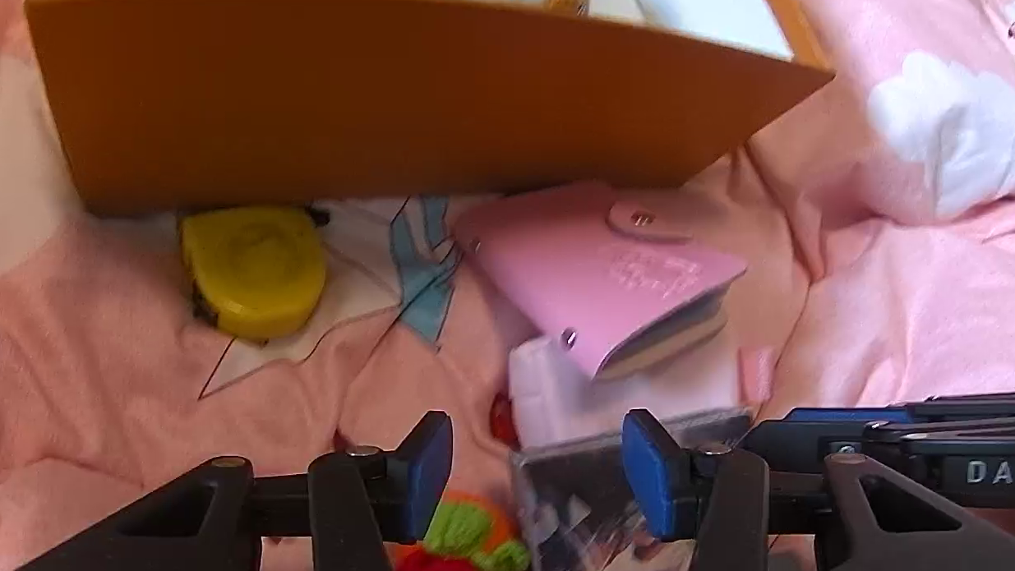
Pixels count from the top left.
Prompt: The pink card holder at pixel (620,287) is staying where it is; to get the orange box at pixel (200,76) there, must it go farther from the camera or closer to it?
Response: farther

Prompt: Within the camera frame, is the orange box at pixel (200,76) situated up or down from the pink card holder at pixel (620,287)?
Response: up

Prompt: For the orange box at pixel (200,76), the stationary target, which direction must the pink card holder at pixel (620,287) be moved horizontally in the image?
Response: left

